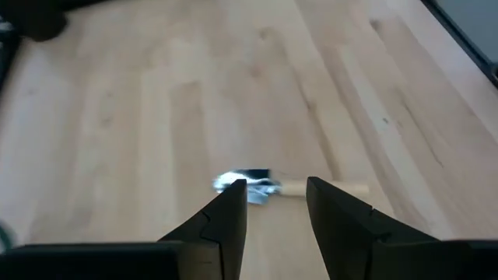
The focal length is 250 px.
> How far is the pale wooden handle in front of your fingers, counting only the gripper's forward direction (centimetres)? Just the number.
15.6
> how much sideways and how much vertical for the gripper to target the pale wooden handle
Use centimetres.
3.7 right / 9.0 down
